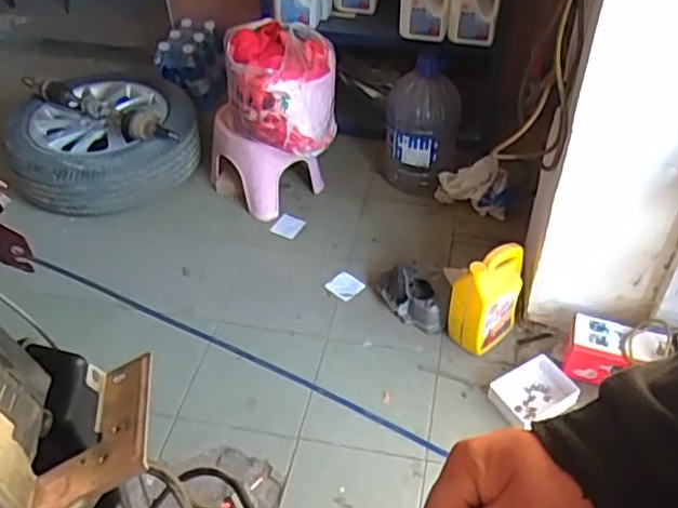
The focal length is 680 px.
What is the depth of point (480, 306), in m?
1.696
